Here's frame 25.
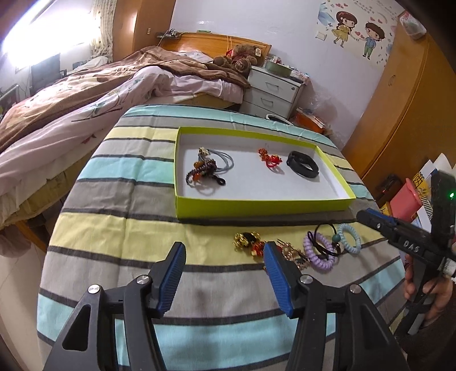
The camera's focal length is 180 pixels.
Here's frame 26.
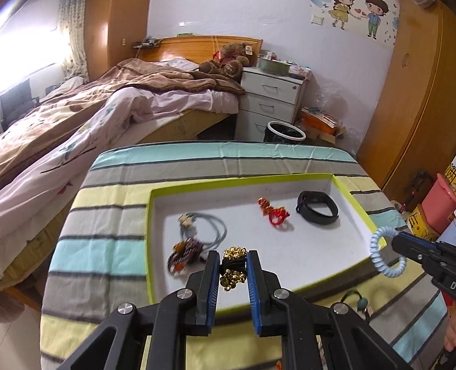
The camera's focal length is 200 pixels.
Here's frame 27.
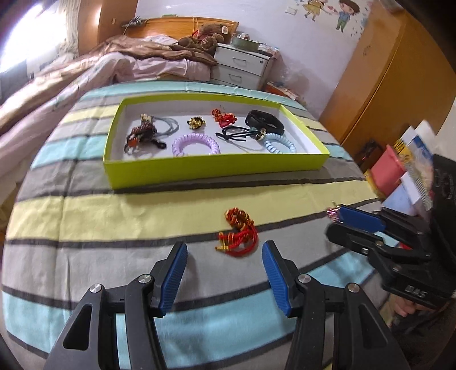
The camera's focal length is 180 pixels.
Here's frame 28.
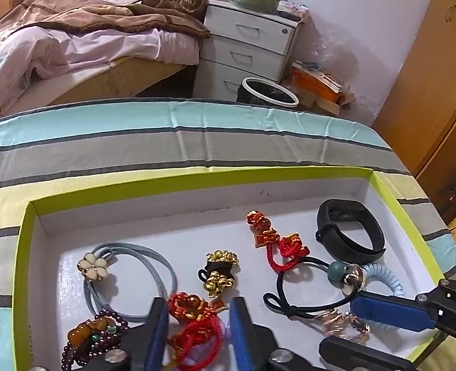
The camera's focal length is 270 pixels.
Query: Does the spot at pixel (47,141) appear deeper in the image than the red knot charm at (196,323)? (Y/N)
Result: Y.
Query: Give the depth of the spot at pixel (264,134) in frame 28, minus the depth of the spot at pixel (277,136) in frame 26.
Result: -78 centimetres.
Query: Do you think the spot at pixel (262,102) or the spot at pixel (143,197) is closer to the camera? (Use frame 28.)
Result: The spot at pixel (143,197).
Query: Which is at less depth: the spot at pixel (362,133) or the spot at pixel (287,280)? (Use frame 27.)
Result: The spot at pixel (287,280).
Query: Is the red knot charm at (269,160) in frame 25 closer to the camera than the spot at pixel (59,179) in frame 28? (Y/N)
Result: N.
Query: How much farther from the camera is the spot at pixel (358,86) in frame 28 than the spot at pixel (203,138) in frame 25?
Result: 112 centimetres.
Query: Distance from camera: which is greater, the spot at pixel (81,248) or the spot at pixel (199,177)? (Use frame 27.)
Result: The spot at pixel (199,177).
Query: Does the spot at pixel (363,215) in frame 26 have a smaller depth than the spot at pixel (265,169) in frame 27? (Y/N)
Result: N.
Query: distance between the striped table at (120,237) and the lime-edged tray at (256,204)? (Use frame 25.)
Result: 15 centimetres.
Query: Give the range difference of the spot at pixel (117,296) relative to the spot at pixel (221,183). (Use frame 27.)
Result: -11 centimetres.
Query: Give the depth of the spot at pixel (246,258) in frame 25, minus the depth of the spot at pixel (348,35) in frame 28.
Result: -106 centimetres.
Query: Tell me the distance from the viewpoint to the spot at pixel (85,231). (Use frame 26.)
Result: 20 centimetres.
